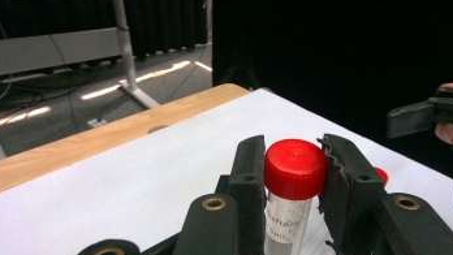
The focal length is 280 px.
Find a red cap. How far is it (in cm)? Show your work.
Position in the image: (294, 158)
Edge pixels: (295, 139), (295, 199)
Apparent span = 199 − 139 = 60 px
Real span ≈ 1.9 cm
Depth = focal length × real span ÷ apparent span = 280 × 1.9 ÷ 60 = 8.9 cm
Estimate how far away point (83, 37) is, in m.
1.448
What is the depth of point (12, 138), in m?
1.309
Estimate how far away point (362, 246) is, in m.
0.075
